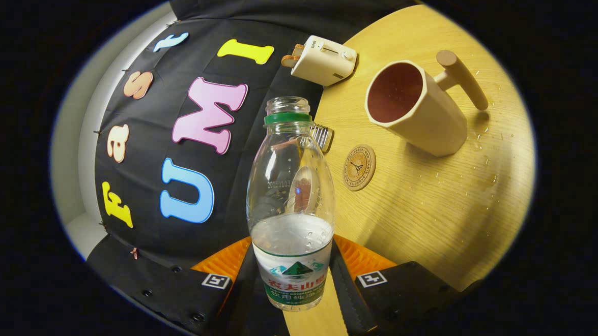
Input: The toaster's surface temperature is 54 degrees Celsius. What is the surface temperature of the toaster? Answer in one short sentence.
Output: The toaster's surface temperature is 54 degrees Celsius.
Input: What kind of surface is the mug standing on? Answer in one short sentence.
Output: It is standing on a light wood-coloured tabletop.
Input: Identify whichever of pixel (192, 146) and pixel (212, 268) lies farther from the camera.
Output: pixel (192, 146)
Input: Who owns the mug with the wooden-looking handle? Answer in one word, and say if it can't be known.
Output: Unknown
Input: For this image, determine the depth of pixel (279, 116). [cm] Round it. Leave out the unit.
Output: 9
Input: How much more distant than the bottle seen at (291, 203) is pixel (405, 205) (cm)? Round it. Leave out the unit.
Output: 10
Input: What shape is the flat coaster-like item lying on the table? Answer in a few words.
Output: Round, like a disc.
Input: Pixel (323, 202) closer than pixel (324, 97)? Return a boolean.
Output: True
